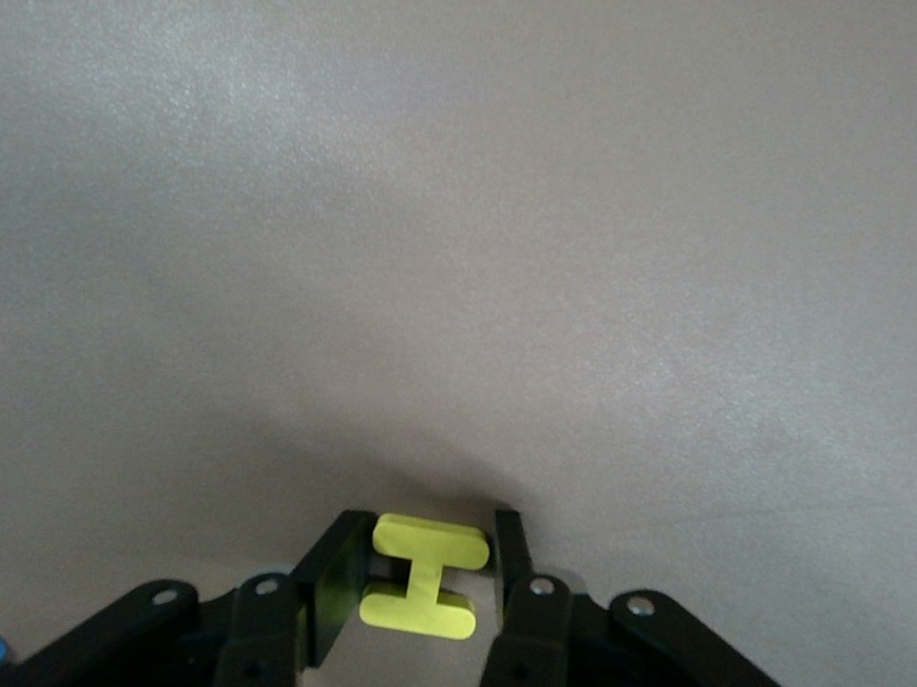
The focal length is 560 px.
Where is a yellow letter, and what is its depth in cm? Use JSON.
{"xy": [417, 578], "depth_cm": 14.2}
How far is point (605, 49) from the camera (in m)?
0.142
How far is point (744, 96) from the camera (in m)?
0.144
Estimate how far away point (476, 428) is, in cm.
15.1
